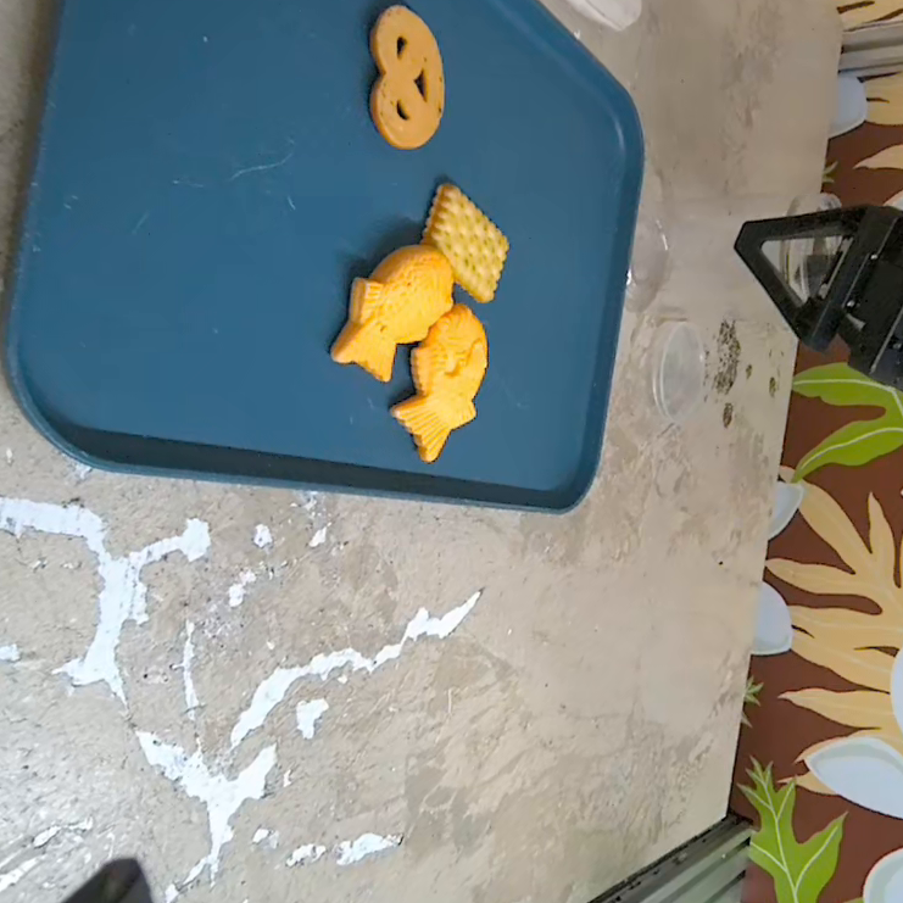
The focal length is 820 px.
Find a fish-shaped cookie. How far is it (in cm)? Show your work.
Position in the image: (401, 299)
Endpoints: (345, 362), (437, 250)
Apparent span = √((437 - 345)² + (362 - 250)²) = 145 px
Physical span ≈ 5.6 cm
Depth = focal length × physical span / apparent span = 820 × 5.6 / 145 = 31.7 cm
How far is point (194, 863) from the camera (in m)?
0.298
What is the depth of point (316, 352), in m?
0.312
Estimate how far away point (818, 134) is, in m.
0.747
